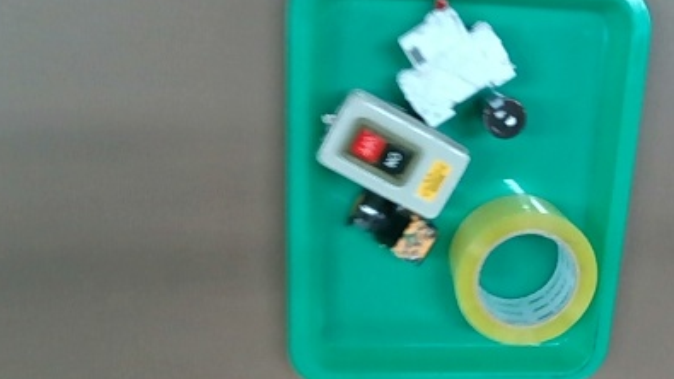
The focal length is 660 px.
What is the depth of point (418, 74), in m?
0.47
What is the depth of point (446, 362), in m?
0.56
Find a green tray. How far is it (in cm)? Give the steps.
Position in the image: (377, 321)
Opposite edges: (287, 174), (632, 174)
Size in pixels = 632 - 287 = 345 px
True size: about 26.5 cm
Depth = focal length * true size / size in pixels = 660 * 26.5 / 345 = 50.7 cm
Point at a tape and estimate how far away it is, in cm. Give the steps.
Position in the image: (533, 318)
Opposite edges: (467, 219), (573, 325)
Size in pixels = sqrt((573 - 467)^2 + (325 - 219)^2) = 150 px
True size: about 11.9 cm
Depth = focal length * true size / size in pixels = 660 * 11.9 / 150 = 52.4 cm
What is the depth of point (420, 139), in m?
0.47
